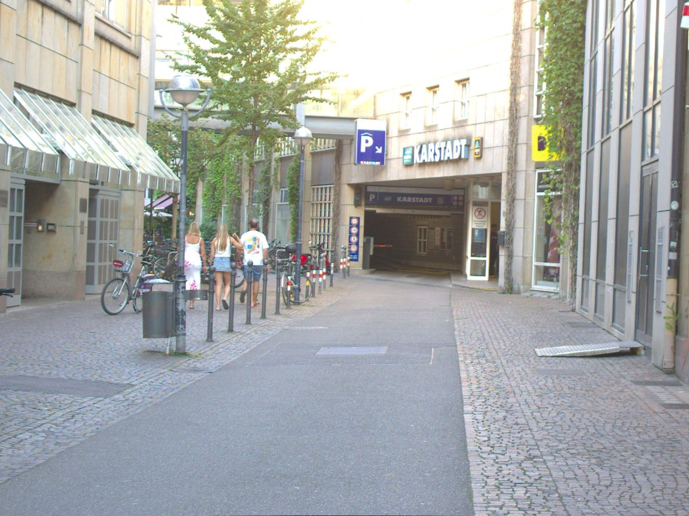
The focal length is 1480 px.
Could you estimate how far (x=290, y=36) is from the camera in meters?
37.3

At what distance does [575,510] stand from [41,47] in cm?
1939

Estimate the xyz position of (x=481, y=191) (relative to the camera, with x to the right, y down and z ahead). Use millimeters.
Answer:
(4696, -2263, 50593)

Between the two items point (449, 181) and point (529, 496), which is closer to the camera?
point (529, 496)

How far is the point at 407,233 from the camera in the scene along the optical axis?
63.3 meters

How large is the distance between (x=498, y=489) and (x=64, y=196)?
2161cm

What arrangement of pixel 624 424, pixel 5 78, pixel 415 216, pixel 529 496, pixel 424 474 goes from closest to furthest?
pixel 529 496 → pixel 424 474 → pixel 624 424 → pixel 5 78 → pixel 415 216

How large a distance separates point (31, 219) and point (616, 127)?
1044cm

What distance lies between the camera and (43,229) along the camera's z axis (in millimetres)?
29230

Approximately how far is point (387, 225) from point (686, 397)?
2052 inches

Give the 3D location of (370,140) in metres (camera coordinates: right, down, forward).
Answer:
(0.87, -3.86, 48.69)

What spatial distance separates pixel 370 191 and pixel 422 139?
6485mm

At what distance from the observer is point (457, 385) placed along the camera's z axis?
1471cm

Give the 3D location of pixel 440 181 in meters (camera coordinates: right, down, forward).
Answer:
(3.23, -2.57, 49.71)

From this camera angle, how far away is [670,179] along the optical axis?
17.0m

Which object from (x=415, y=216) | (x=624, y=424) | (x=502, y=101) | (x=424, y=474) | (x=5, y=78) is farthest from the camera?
(x=415, y=216)

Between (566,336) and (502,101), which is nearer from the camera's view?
(566,336)

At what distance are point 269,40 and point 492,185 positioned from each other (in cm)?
1120

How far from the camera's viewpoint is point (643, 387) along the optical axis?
14.8 metres

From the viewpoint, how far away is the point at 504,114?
134 ft

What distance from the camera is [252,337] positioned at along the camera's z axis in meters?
21.8

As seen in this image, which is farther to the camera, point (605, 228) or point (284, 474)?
point (605, 228)

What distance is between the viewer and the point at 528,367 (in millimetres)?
16825
